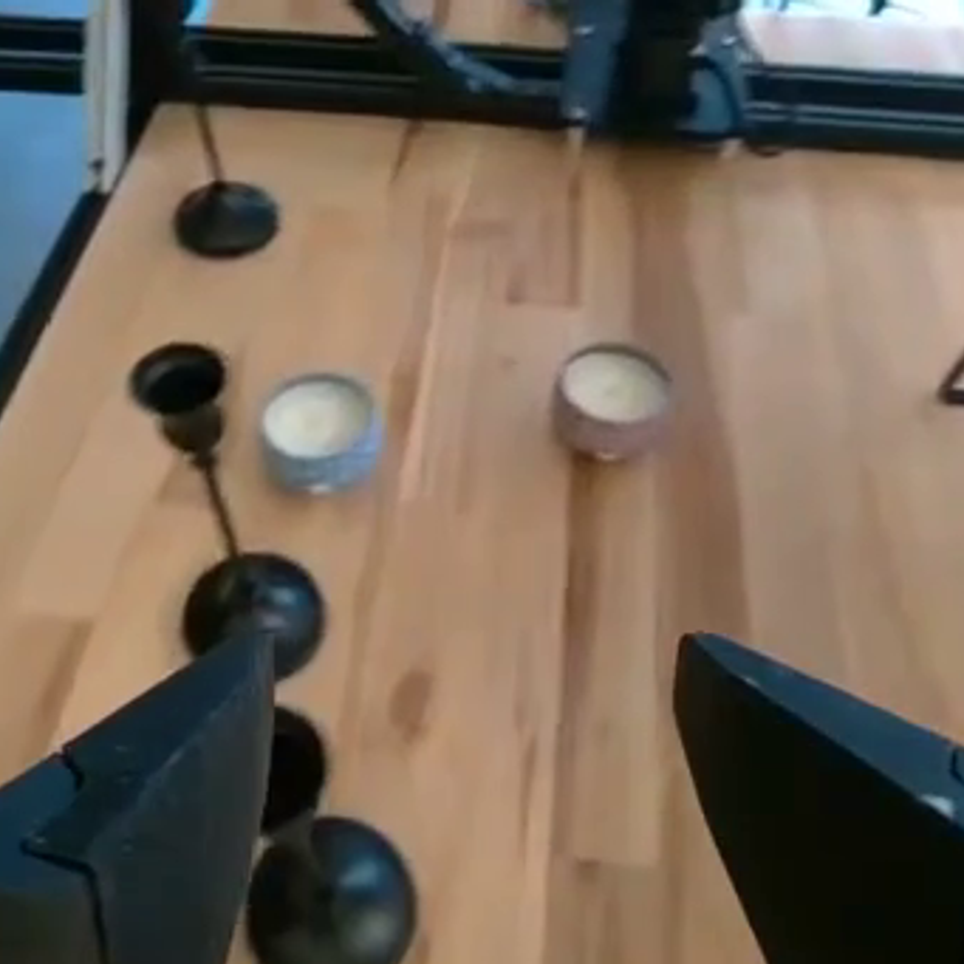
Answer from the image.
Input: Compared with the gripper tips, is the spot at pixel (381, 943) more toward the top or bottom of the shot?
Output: The spot at pixel (381, 943) is closer to the bottom edge than the gripper tips.
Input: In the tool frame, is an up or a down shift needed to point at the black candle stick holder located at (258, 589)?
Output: It's down.
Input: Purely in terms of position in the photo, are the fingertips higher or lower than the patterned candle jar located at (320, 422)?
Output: In the photo, the fingertips appear lower than the patterned candle jar located at (320, 422).
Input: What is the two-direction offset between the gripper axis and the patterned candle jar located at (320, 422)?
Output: You'd move 56 millimetres to the left and 68 millimetres down.
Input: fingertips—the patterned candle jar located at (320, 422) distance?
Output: Roughly 380 millimetres.
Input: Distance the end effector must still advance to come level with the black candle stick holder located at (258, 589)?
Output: 290 millimetres from the fingertips.
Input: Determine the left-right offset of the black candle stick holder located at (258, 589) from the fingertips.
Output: Maybe 80 millimetres to the left.
